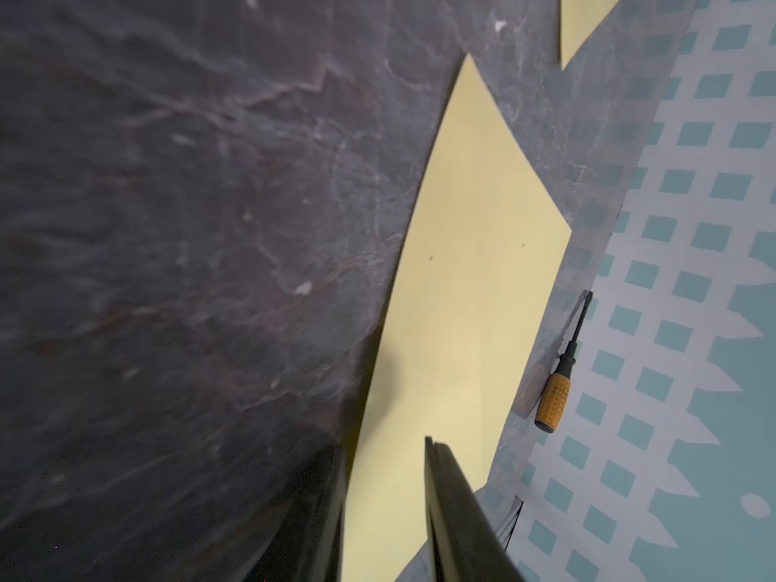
Input: How far must the jaws travel forward to reach the level of the yellow paper located at (489, 233), in m? Round it.
Output: 0.06 metres forward.
Input: how much to move the arm left or right and up or down so it lines up with the yellow paper located at (489, 233)
Use m. Round it.
Output: You'd go 0.04 metres to the right and 0.05 metres up.
Input: How far off is the screwdriver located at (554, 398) from the hand's fingertips, in m? Round it.
Output: Roughly 0.29 metres.
